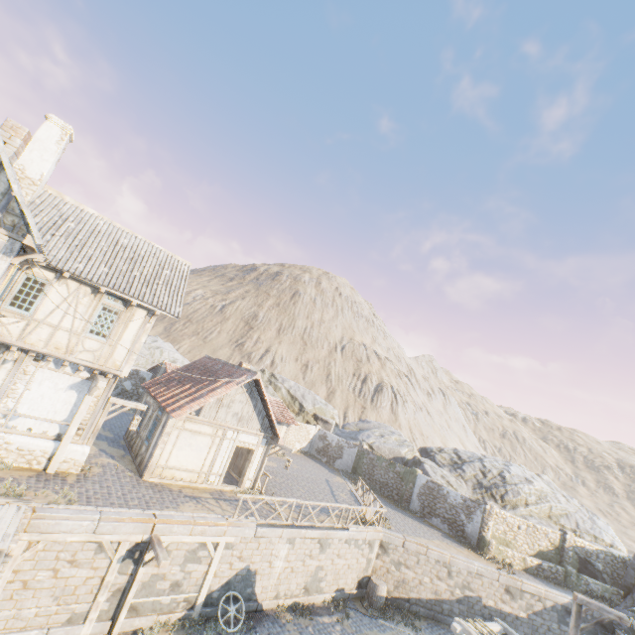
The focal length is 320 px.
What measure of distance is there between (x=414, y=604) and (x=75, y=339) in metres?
22.1

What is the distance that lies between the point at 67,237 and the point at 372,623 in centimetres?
2220

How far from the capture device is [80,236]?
1282cm

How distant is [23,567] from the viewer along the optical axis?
29.4ft

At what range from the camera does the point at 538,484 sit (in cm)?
3144

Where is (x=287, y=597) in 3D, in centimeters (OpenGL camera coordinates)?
(-139, -1286, -1456)

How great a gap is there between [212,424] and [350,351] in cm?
6230

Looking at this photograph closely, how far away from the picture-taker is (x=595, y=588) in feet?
70.3

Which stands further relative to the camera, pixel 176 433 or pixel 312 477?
pixel 312 477

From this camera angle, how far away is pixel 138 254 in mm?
14422

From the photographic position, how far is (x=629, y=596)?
20.8 metres

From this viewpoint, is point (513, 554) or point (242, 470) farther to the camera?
point (513, 554)

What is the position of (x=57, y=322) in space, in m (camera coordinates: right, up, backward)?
(-9.60, -0.20, -11.70)

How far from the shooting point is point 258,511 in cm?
1515

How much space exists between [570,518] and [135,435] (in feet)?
121

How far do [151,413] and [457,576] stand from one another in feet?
64.9

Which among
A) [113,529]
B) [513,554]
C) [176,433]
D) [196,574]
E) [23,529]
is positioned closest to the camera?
[23,529]

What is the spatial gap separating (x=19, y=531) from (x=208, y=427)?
26.1 feet

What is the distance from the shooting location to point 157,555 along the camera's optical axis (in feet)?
32.9

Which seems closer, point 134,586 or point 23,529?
point 23,529

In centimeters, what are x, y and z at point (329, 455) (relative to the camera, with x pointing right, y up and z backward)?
(132, -1478, -3391)

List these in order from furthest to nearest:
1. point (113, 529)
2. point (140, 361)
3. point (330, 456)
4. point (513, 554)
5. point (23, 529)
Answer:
point (330, 456) > point (140, 361) > point (513, 554) > point (113, 529) > point (23, 529)

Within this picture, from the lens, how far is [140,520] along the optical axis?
423 inches
